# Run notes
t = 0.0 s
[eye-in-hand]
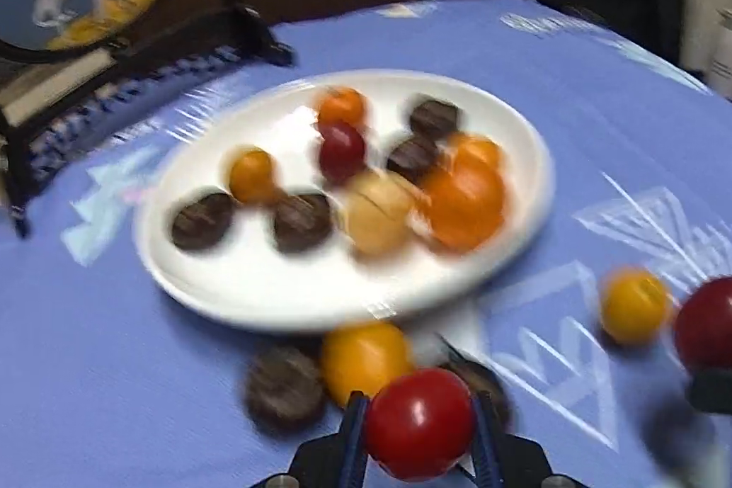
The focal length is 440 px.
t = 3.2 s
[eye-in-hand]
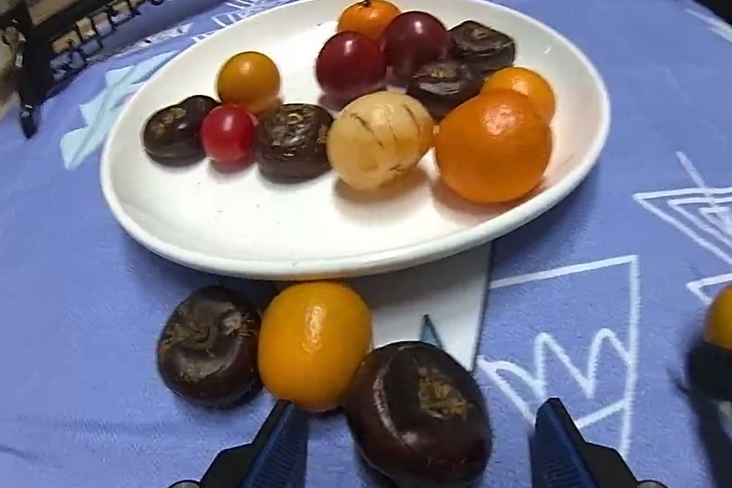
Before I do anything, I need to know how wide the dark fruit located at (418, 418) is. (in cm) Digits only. 4.2
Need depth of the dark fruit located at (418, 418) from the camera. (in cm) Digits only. 10.4
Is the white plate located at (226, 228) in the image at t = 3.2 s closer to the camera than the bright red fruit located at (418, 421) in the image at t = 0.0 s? no
